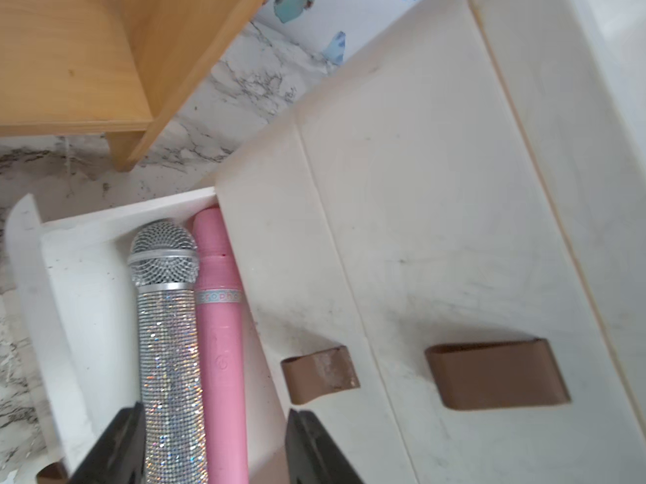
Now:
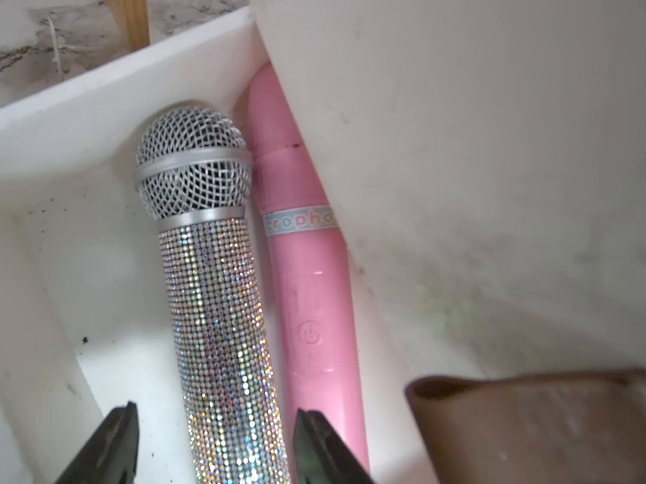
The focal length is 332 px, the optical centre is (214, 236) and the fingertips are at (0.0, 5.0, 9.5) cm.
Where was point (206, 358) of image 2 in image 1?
[165, 370]
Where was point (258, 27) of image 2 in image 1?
[217, 197]
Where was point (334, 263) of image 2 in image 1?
[235, 323]
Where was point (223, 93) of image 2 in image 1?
[184, 217]
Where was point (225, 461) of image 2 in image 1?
[167, 433]
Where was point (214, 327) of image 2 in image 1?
[170, 352]
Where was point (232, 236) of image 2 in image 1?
[185, 299]
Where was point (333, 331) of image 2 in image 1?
[234, 363]
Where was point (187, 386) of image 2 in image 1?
[150, 384]
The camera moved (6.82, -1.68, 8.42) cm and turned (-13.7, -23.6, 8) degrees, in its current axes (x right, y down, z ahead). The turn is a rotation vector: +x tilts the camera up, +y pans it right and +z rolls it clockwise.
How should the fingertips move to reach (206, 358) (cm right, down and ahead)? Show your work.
Match in image 1: (165, 370)
Lens distortion: small
With the camera's turn undone = (165, 370) rotated by (13.7, 23.6, -8) degrees = (317, 282)
Disparity in x = 317 − 206 = 111 px
Pixels from centre = 317 − 214 = 103 px
Depth = (focal length × move right − pixels from centre × move ahead) / disparity = (332 × 6.82 − 103 × 8.42) / 111 = (2264.24 − 867.26) / 111 = 1396.98 / 111 = 12.6 cm
Right of the camera ≈ -0.3 cm
Down from the camera ≈ 4.3 cm
From the fingertips = (right, down, depth) − fingertips = (-0.3, 4.3, 12.6) − (0.0, 5.0, 9.5) = (-0.3, -0.7, 3.1) cm
Would the fingertips close on that exact spot? no
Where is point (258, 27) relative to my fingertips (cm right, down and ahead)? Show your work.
Match in image 1: (217, 197)
Lens distortion: small
With the camera's turn undone = (217, 197) rotated by (13.7, 23.6, -8) degrees = (355, 93)
Disparity in x = 355 − 258 = 97 px
Pixels from centre = 355 − 214 = 141 px
Depth = (focal length × move right − pixels from centre × move ahead) / disparity = (332 × 6.82 − 141 × 8.42) / 97 = (2264.24 − 1187.22) / 97 = 1077.02 / 97 = 11.1 cm
Right of the camera ≈ 1.5 cm
Down from the camera ≈ -6.6 cm
From the fingertips = (right, down, depth) − fingertips = (1.5, -6.6, 11.1) − (0.0, 5.0, 9.5) = (1.5, -11.6, 1.6) cm
Would the fingertips close on that exact spot? no
